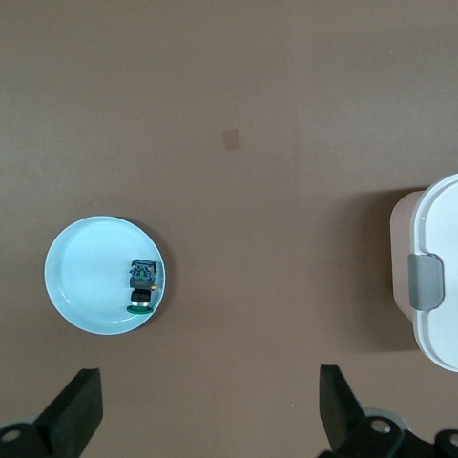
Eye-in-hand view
Before I do anything, I need to know how wide the white round plate at <92, 255> is. (Unit: mm) It measures about 185 mm.
